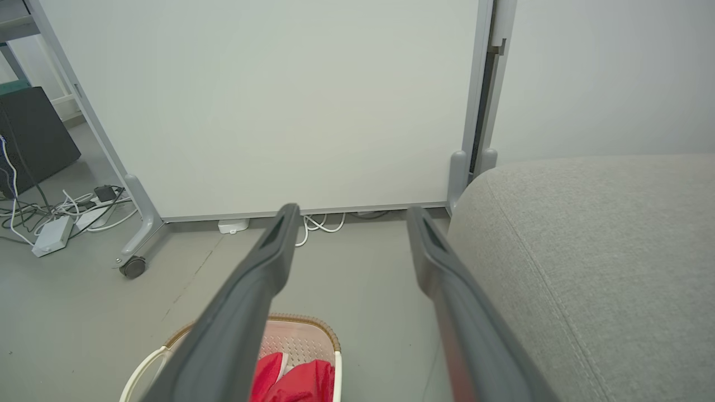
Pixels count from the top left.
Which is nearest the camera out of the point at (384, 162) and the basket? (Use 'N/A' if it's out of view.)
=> the basket
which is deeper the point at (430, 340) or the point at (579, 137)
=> the point at (579, 137)
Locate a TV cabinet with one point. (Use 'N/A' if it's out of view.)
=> N/A
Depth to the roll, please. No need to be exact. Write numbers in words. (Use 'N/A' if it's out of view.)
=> N/A
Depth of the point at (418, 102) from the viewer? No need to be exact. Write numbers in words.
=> sixty-six centimetres
